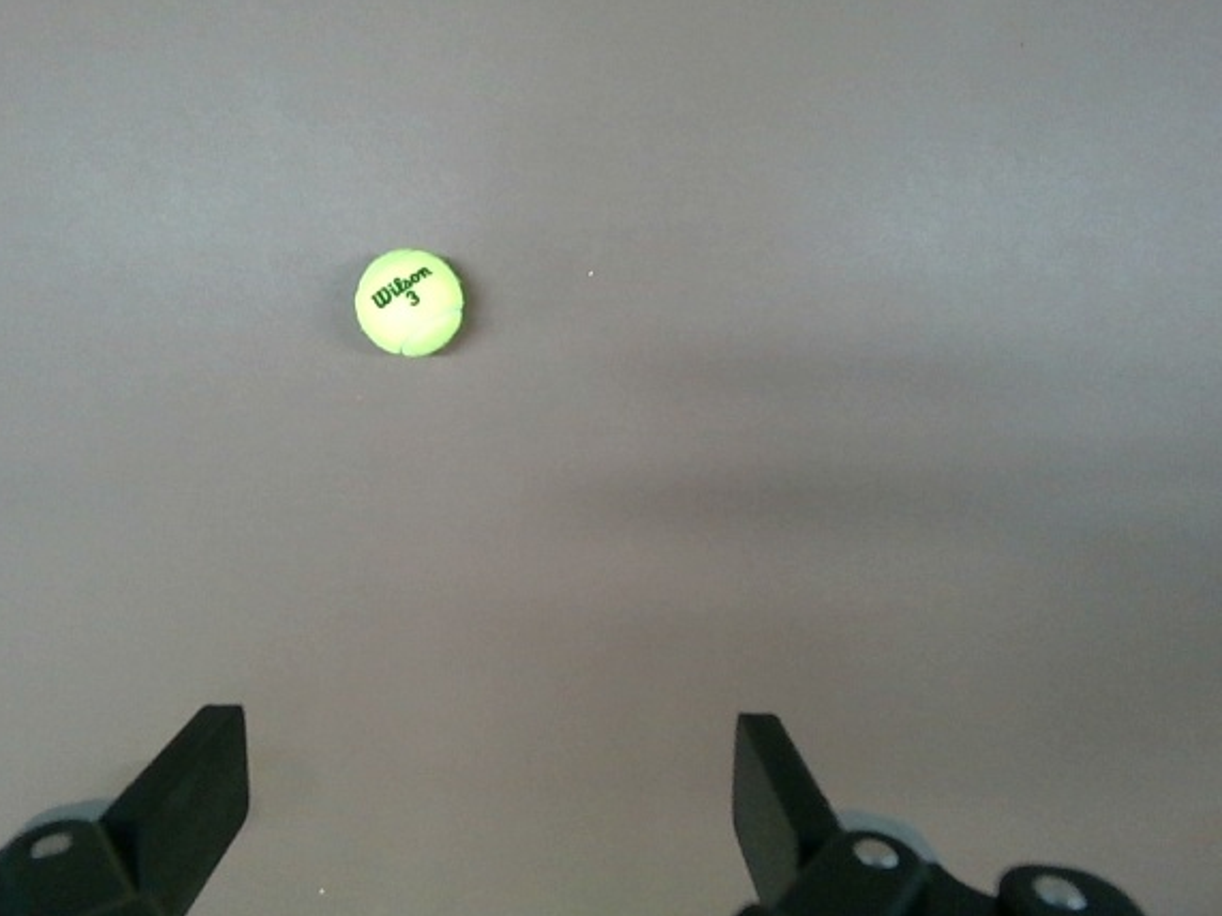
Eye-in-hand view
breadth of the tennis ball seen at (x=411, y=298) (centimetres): 6.7
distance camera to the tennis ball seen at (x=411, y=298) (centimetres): 51.6
